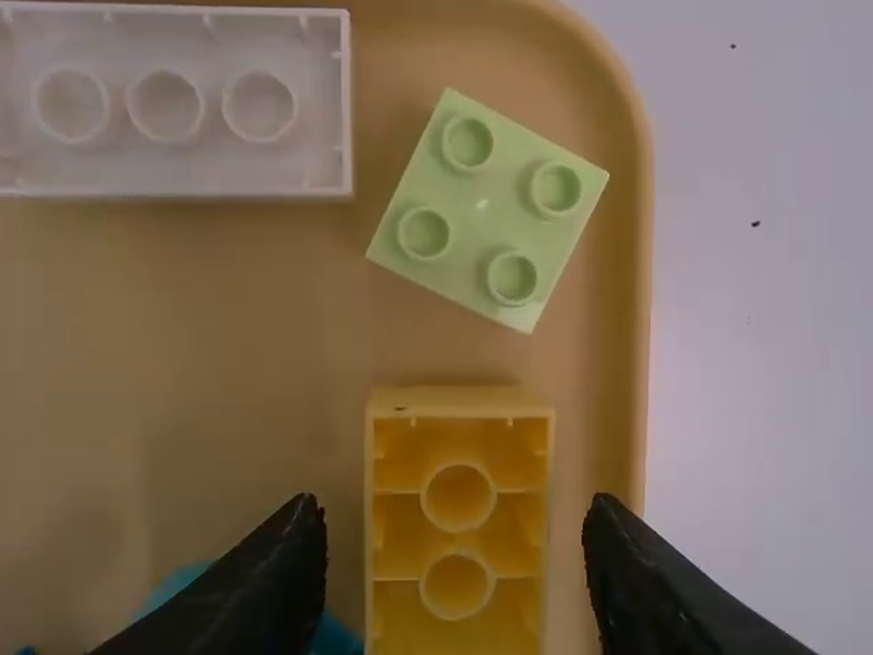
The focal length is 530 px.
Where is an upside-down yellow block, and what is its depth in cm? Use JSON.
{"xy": [459, 572], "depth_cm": 9.5}
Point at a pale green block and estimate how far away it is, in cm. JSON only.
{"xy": [489, 212], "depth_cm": 9.1}
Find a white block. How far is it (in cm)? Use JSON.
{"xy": [171, 103], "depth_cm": 9.3}
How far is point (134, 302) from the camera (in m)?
0.106
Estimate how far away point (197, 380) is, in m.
0.109
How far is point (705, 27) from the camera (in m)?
0.110
